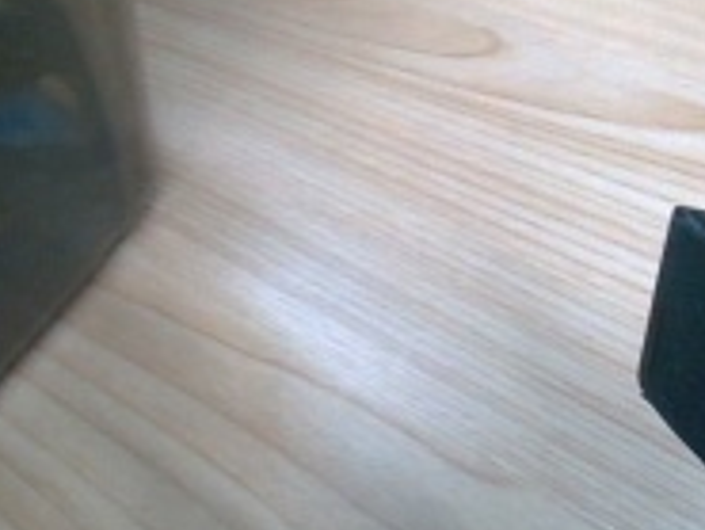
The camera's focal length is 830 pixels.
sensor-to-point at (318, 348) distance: 0.16 m
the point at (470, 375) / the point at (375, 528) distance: 0.03 m
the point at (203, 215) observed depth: 0.17 m
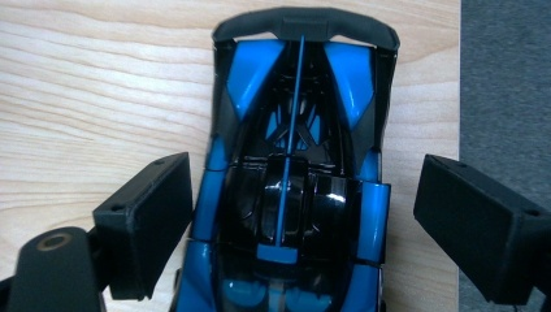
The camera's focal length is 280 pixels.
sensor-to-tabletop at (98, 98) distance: 0.14 m
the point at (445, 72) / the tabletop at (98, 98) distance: 0.17 m
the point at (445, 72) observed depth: 0.13 m
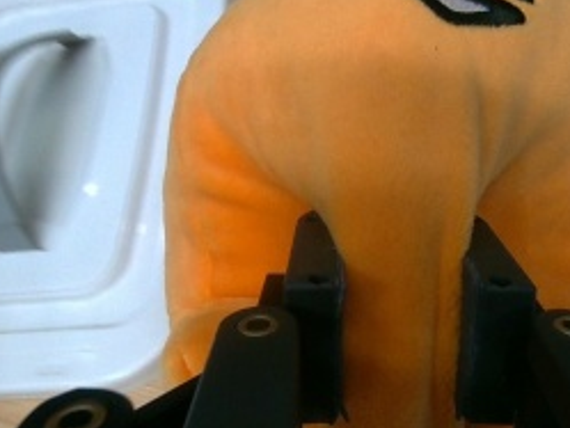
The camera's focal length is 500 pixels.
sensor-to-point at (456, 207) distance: 0.08 m
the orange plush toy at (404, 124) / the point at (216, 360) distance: 0.05 m
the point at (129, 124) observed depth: 0.26 m
